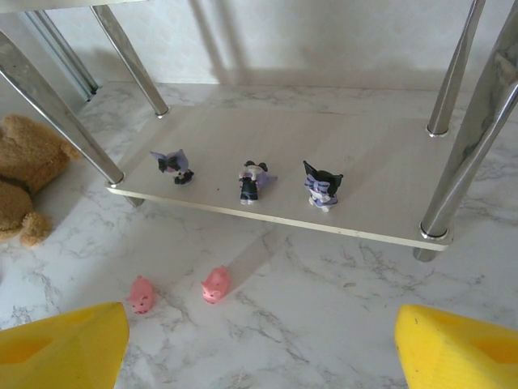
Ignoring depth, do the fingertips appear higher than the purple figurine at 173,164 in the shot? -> No.
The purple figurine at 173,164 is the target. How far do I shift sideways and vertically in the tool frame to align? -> Left 4.7 inches, down 2.7 inches.
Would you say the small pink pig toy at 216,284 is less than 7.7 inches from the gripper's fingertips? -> No.
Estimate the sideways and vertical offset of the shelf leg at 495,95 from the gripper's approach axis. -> Right 5.9 inches, up 1.8 inches.
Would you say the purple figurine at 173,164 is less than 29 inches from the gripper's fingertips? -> Yes.
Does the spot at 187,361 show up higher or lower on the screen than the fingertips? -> Lower.
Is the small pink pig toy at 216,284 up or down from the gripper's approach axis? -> Down.
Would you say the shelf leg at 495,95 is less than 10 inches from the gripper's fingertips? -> Yes.
